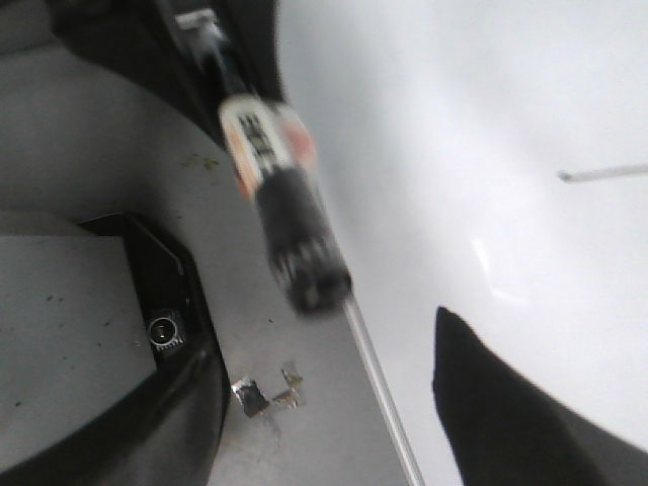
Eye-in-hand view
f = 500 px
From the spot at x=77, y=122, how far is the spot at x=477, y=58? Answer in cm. 106.4
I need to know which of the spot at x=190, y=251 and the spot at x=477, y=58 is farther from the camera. spot at x=190, y=251
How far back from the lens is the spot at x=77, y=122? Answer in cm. 114.2
